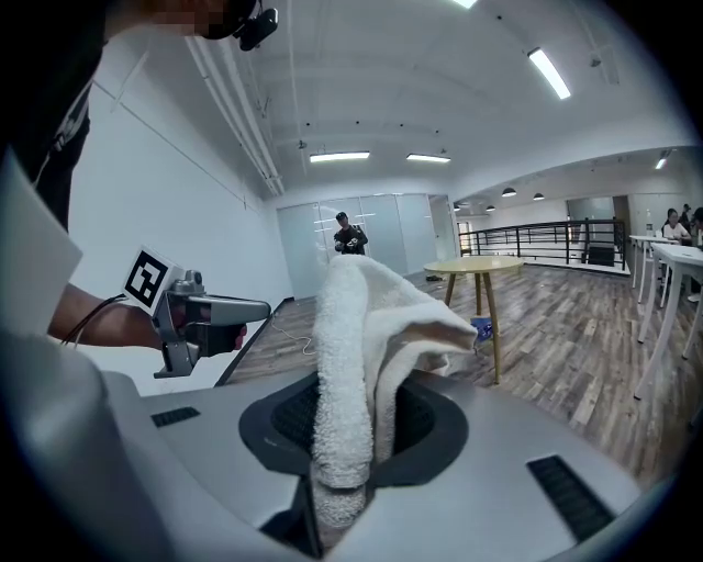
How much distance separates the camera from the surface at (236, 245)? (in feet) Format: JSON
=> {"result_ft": 6.6}
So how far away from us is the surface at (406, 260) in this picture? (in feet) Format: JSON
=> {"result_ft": 15.3}
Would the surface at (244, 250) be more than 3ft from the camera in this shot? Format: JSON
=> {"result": true}
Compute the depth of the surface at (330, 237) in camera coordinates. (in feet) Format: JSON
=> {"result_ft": 13.4}
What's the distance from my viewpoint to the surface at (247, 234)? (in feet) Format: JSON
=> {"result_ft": 8.0}
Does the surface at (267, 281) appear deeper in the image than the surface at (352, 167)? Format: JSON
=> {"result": false}
